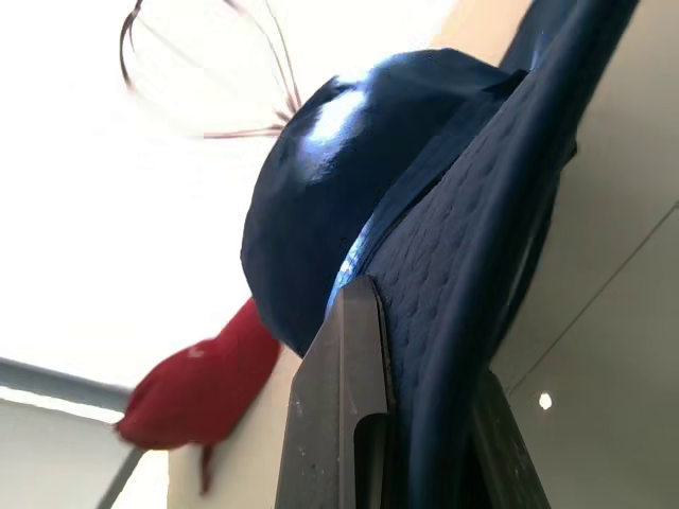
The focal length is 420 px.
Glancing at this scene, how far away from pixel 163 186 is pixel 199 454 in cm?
42.7

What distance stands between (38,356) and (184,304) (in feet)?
0.994

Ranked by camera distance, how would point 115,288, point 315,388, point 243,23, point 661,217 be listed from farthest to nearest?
point 115,288 > point 243,23 > point 661,217 > point 315,388

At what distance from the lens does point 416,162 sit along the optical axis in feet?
0.481

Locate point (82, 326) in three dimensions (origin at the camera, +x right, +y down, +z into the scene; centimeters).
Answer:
(-50.9, 13.8, 82.1)

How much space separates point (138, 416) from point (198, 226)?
1.142 ft

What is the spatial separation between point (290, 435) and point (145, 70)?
65.6 centimetres

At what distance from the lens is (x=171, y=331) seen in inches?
34.48

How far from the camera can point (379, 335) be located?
0.070m

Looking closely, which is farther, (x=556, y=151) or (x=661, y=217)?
(x=661, y=217)

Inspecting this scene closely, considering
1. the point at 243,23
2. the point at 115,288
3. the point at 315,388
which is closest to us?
the point at 315,388

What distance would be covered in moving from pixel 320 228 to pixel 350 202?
16 mm

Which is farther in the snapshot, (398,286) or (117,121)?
(117,121)

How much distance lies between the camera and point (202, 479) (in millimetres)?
572

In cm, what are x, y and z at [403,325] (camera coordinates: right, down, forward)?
(1.0, 1.1, 6.9)

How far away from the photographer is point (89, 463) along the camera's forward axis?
949mm

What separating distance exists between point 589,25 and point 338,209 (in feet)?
0.328

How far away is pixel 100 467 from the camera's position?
3.163 ft

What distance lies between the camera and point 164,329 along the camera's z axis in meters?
0.869

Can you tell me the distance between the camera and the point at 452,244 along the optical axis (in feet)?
0.220

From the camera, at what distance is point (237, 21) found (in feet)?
1.902

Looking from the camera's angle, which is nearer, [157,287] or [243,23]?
[243,23]

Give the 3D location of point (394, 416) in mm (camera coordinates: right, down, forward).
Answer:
(8, 23, 61)
